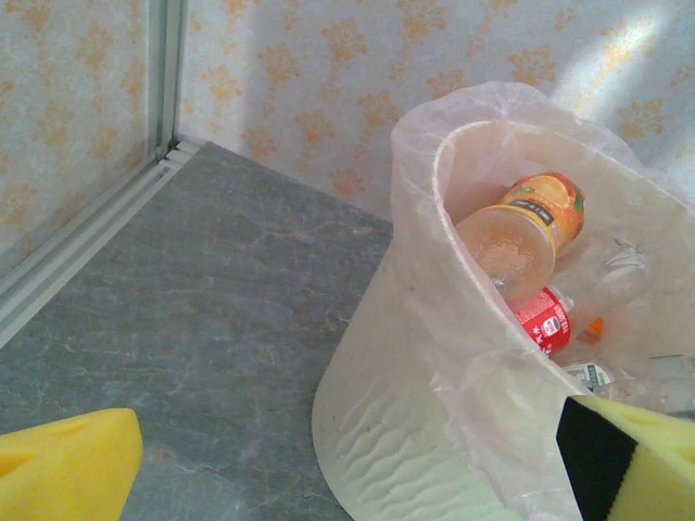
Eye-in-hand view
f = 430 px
Question: I want the one farther from the camera, point (493, 431) or point (97, 154). Reply in plain English.
Answer: Point (97, 154), I'd say.

Question: What depth does the camera see point (78, 32) at? Reply in plain English.
Answer: About 42.1 cm.

Question: From the camera, how far is point (400, 305)? Reply in plain English.
Answer: About 24.9 cm from the camera.

Question: Between point (493, 431) and point (78, 32), how far is it? Reply in plain English.
Answer: They're about 50.5 cm apart.

Question: Distance of point (97, 154) relative to point (628, 89)? Reply in plain English.
Answer: Close to 64.1 cm.

